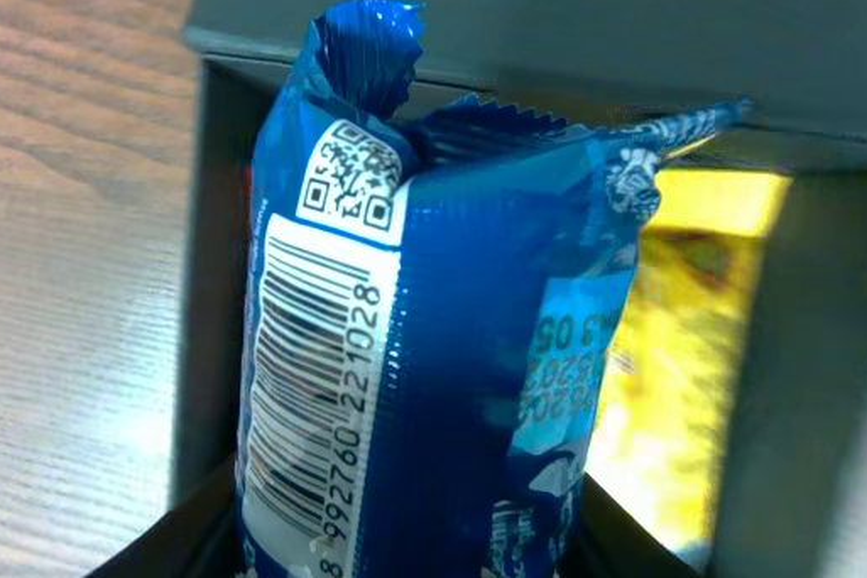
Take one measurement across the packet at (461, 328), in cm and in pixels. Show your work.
Physical span: about 4.4 cm
Opposite edges: (248, 263), (602, 371)
Span in the image = sqrt((602 - 248)^2 + (371 - 263)^2) = 370 px
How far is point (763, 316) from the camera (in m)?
0.19
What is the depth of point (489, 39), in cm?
14.1
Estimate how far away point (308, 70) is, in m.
0.07
